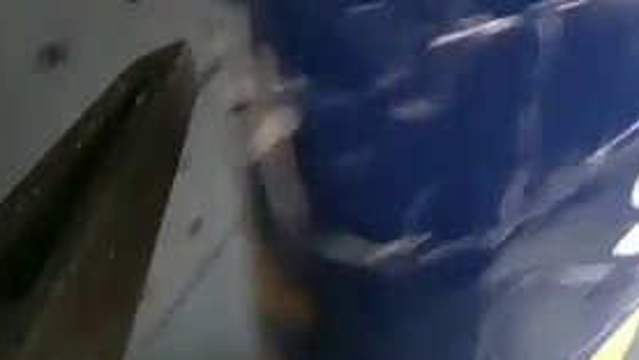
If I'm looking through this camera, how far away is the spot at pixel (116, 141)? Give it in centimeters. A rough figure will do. Somewhere near 10 centimeters.
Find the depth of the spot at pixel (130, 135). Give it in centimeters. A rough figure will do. It's roughly 10 centimeters from the lens.
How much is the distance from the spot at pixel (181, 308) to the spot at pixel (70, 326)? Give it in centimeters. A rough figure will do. Somewhere around 13 centimeters.
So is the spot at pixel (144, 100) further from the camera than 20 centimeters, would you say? no
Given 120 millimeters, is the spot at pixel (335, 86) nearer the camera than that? yes
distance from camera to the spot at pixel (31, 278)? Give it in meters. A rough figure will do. Roughly 0.09 meters from the viewpoint.
